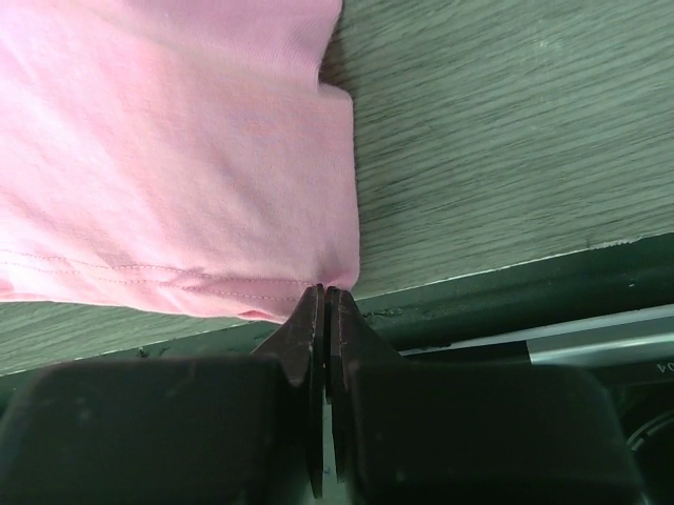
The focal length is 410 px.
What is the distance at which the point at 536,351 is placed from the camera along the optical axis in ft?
0.520

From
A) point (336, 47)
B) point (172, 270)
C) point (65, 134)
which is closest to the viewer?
point (336, 47)

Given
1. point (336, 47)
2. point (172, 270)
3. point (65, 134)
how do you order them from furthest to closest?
point (172, 270) → point (65, 134) → point (336, 47)

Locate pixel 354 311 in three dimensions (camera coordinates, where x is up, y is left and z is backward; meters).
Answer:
(-0.017, -0.004, -0.118)

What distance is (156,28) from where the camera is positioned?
0.368ft

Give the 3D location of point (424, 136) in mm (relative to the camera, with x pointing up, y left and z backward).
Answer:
(33, -25, -119)

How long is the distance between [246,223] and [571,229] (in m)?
0.104

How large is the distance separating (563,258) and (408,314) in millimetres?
64

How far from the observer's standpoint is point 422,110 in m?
0.115

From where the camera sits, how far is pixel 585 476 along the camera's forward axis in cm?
2.9

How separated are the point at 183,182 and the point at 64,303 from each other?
9.8cm

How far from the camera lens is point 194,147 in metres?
0.129

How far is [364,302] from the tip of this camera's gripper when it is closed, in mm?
33

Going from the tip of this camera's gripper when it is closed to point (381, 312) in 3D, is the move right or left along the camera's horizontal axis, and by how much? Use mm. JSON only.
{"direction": "right", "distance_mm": 22}

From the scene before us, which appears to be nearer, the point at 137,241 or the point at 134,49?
the point at 134,49

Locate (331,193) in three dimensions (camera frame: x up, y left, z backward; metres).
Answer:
(0.019, 0.002, -0.131)

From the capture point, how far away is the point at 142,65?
0.119 m

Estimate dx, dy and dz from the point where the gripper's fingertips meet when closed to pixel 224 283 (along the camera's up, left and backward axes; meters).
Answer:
(0.006, 0.040, -0.005)

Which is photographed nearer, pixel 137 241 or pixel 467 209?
pixel 467 209

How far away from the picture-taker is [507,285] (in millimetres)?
161

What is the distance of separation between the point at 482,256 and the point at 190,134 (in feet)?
0.333

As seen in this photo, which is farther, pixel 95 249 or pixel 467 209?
pixel 95 249

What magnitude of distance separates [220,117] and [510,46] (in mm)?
82

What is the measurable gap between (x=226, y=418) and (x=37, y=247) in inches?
6.34

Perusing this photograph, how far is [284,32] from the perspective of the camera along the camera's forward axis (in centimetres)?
10.6

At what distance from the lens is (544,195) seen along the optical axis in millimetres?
122

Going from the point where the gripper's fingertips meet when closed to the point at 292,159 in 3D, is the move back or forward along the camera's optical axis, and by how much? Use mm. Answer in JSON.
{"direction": "back", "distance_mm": 22}
